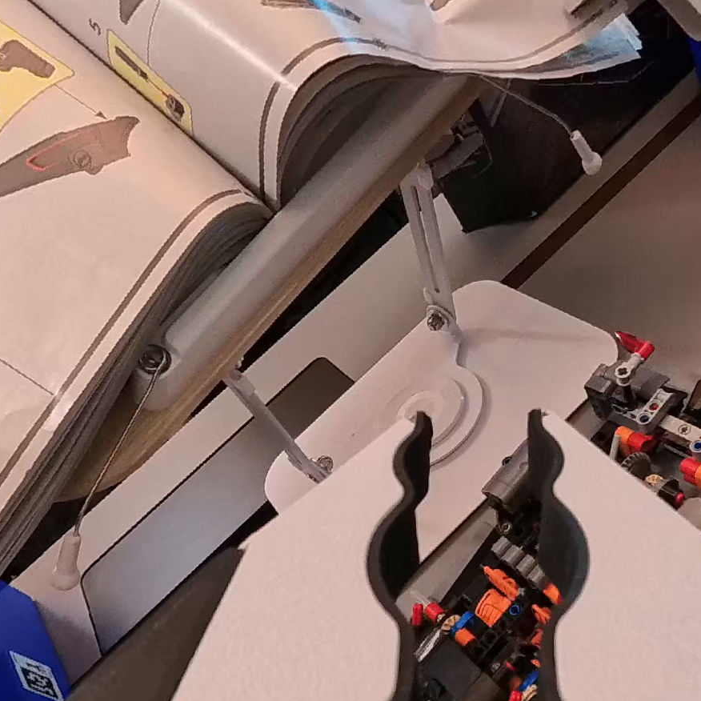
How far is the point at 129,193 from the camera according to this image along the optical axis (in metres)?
0.26

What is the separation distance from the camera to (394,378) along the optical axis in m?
0.47

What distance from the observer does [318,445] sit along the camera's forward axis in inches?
18.22

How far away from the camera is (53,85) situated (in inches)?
10.80

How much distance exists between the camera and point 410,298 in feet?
1.76

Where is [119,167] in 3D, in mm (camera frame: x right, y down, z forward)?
(-73, -57, 259)

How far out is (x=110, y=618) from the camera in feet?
1.54

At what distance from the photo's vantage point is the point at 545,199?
511mm

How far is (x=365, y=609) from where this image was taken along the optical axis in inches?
3.12

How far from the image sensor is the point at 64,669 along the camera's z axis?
45.8 cm
